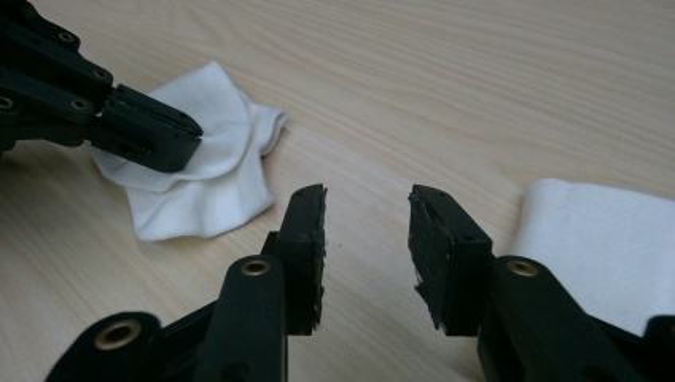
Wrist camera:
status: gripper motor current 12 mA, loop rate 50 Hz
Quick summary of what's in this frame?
Black robot grippers over a pale wood-look table with white fabric items, one of them under a closed gripper at left.
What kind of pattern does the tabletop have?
Light wood grain
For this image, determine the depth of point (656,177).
Around 16.2 cm.
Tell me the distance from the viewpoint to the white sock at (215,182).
Around 17.1 cm.
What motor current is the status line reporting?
The gripper motor current is 12 mA.
